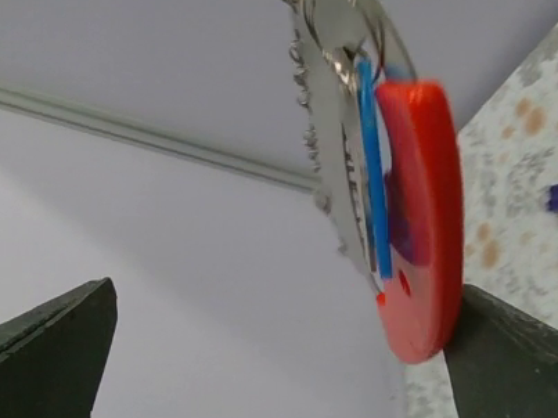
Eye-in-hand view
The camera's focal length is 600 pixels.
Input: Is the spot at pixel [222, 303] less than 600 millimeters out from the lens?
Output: no
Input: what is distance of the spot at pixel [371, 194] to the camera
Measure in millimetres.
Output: 114 millimeters
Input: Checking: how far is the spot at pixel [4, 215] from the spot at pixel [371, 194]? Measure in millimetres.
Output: 868 millimeters
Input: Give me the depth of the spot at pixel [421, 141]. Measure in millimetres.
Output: 90 millimeters
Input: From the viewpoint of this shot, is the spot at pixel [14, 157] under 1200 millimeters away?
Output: yes
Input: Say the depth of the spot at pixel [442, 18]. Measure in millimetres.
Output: 813 millimeters
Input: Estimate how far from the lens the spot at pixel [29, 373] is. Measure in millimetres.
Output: 105 millimeters
